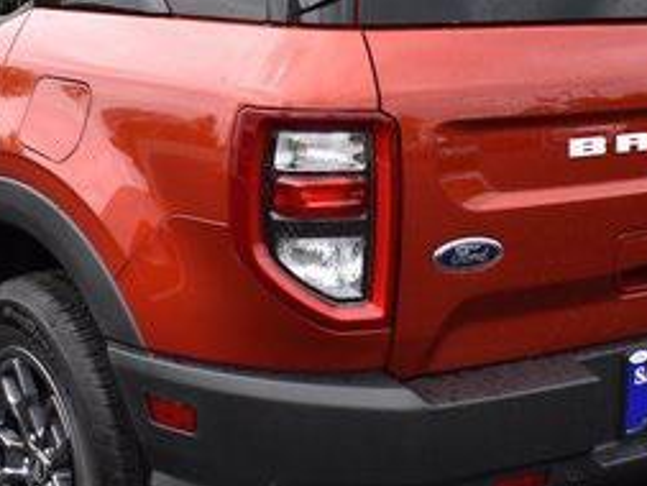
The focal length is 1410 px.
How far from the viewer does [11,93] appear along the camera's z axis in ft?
9.79

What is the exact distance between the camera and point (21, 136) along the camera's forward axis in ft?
9.57

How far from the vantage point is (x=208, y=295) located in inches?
98.1

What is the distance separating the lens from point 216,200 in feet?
8.02

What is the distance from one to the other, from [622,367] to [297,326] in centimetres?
71

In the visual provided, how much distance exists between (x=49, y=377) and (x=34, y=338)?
0.30 ft

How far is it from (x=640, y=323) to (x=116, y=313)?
1.04 metres

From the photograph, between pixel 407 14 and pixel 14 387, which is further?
pixel 14 387

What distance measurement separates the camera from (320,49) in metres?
2.40

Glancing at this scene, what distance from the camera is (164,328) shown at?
8.44ft

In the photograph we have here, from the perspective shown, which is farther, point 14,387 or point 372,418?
point 14,387

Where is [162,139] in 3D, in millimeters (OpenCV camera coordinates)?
(-294, -189, 2549)

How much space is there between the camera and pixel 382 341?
2.48m

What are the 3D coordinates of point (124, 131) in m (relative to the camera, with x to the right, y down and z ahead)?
(-0.38, -0.21, 2.65)

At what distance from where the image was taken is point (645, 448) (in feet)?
9.20

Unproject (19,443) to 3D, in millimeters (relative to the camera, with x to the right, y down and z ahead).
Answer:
(-684, 451, 3156)

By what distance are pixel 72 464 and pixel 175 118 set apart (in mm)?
813

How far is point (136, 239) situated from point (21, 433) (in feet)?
2.50

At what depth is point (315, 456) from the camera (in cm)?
247

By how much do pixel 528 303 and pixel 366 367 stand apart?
36 cm
